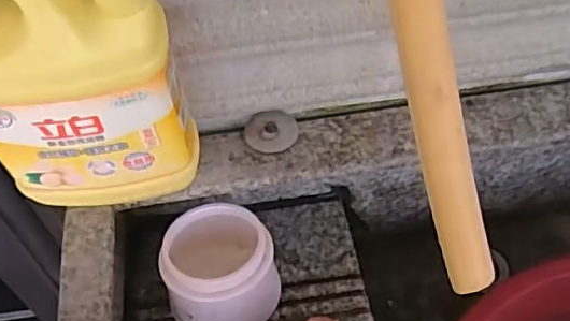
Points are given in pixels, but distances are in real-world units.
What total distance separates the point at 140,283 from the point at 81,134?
209 millimetres

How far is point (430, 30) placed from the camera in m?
0.25

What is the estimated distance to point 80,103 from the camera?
0.39 meters

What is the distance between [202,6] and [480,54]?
0.762 ft

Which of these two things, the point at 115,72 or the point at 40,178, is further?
the point at 40,178

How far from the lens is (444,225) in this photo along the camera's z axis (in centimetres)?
29.8

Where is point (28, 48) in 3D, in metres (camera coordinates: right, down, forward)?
(-0.153, -0.067, 0.365)

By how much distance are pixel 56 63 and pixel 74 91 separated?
0.02 meters

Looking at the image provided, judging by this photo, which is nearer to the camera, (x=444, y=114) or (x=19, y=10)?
(x=444, y=114)

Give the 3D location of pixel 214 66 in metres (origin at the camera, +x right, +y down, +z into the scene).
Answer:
(-0.057, -0.076, 0.498)

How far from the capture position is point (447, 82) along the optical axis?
10.35 inches

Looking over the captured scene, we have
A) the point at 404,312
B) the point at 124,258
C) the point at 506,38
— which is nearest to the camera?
the point at 506,38

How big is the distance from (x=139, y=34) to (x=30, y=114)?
94 mm

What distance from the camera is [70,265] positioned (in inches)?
18.85

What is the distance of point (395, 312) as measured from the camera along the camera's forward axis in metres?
0.66

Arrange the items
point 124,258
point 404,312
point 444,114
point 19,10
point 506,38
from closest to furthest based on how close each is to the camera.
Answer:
point 444,114 → point 19,10 → point 506,38 → point 124,258 → point 404,312

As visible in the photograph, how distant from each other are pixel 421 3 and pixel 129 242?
1.403 feet

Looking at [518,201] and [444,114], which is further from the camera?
[518,201]

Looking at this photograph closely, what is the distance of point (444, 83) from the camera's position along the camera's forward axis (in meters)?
0.26

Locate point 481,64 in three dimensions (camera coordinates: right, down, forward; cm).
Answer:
(16.5, -8.0, 52.7)

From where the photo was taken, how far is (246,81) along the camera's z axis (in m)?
0.52

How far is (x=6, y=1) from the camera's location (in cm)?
35.4

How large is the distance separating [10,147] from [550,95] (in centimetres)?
45.3
